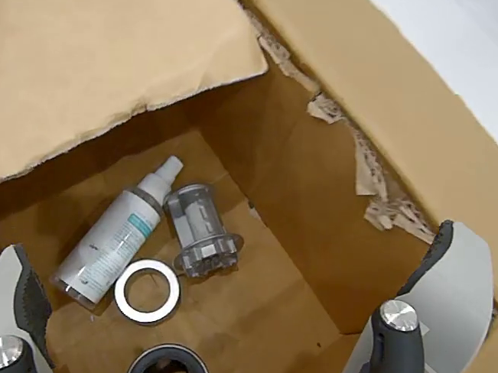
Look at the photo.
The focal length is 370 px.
Quick one: the white bottle narrower than 2.7 inches? Return JSON. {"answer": true}
Determine whether the white bottle must move left or right to become horizontally centred in the image. Return JSON. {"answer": "right"}
